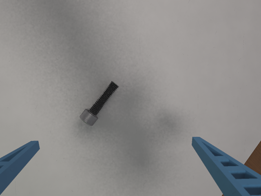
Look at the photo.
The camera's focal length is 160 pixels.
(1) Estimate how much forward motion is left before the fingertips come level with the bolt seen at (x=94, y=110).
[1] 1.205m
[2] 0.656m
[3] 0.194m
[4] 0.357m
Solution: [3] 0.194m
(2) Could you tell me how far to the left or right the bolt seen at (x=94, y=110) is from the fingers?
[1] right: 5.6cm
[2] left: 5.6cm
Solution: [2] left: 5.6cm
